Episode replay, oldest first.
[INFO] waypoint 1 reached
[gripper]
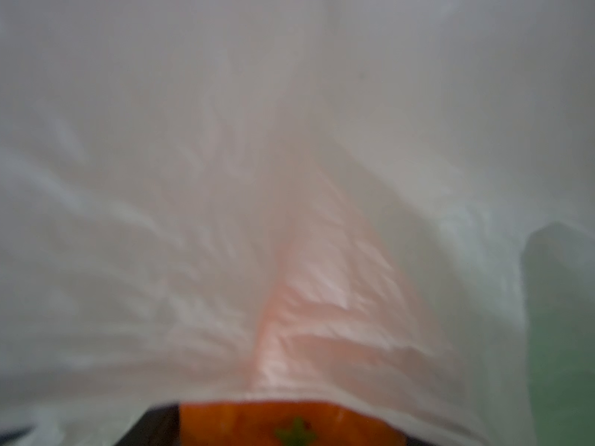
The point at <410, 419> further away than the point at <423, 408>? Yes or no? No
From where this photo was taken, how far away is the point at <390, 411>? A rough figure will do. 8 cm.
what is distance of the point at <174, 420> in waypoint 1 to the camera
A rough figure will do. 6 cm or so.
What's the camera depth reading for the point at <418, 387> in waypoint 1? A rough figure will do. I'd estimate 12 cm.
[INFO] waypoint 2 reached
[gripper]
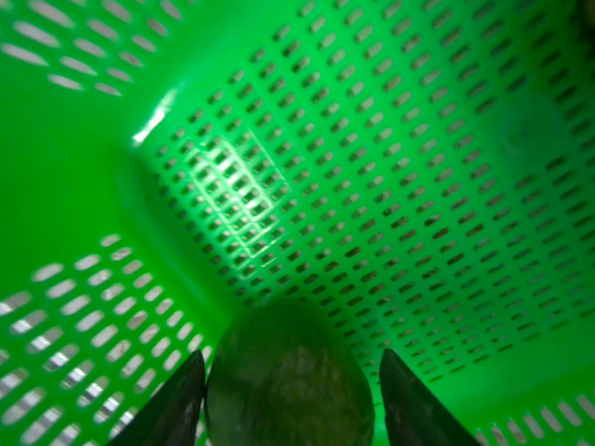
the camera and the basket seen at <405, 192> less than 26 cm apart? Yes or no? Yes
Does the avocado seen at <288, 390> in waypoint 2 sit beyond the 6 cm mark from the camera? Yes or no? Yes
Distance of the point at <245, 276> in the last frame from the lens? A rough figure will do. It's about 14 cm away.
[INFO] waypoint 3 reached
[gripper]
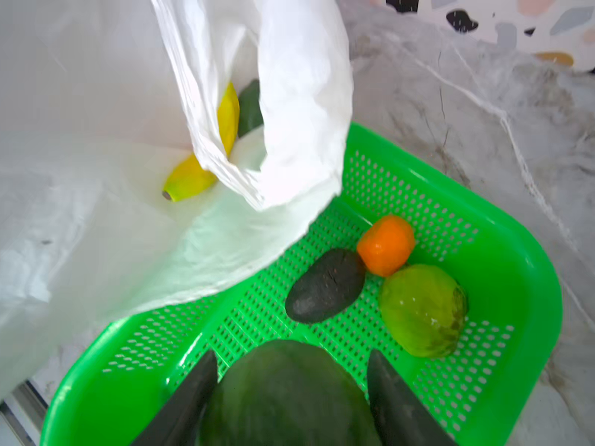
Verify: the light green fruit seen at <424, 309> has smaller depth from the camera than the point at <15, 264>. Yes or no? No
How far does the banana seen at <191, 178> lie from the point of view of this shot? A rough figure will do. Somewhere near 23 cm.
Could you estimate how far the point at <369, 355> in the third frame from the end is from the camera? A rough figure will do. The depth is 13 cm.
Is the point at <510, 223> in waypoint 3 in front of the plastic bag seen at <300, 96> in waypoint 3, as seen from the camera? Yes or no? No
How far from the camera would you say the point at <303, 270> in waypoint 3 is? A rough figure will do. It's roughly 30 cm from the lens.
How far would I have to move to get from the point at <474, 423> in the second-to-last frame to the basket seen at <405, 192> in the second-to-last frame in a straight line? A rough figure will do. Around 13 cm, point to point.
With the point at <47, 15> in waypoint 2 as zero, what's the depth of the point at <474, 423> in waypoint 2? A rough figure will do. 7 cm more distance.
